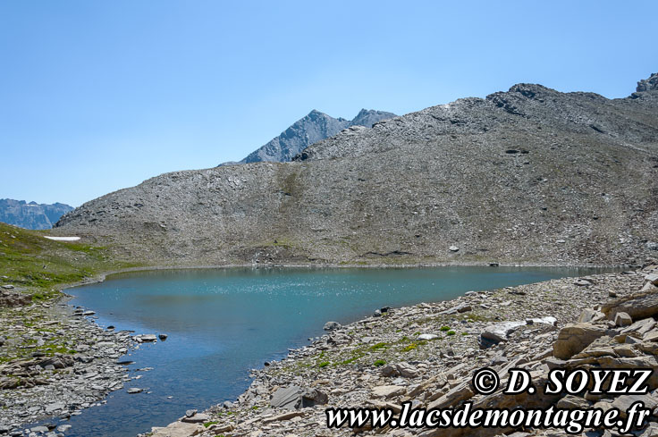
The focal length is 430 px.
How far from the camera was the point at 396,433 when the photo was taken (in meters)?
11.5

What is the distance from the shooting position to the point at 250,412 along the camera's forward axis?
1806cm

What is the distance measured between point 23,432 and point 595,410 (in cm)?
2113

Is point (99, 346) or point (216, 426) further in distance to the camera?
point (99, 346)

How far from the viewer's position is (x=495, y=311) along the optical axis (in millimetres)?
31094

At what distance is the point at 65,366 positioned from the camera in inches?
1025

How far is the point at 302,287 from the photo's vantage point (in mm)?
64938

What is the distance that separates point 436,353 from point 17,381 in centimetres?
2230

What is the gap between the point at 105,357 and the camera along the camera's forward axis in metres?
29.0

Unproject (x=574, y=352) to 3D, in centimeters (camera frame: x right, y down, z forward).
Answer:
(686, 375, 1190)

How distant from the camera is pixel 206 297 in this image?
5847 centimetres

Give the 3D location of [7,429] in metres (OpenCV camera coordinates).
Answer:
(-13.59, 8.92, 17.98)

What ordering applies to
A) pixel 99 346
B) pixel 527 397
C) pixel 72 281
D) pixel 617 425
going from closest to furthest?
pixel 617 425 < pixel 527 397 < pixel 99 346 < pixel 72 281

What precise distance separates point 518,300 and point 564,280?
1553cm

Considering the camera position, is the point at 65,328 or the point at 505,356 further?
the point at 65,328

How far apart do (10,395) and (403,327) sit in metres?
23.5

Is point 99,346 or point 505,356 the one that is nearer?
point 505,356

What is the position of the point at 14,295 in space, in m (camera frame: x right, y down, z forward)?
(-32.30, 7.90, 43.72)

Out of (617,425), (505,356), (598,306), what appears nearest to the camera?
(617,425)

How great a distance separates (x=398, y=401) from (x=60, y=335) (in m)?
30.0

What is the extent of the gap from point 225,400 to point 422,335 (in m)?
12.0

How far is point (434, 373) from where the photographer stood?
1816 centimetres

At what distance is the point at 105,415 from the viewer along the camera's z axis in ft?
65.2
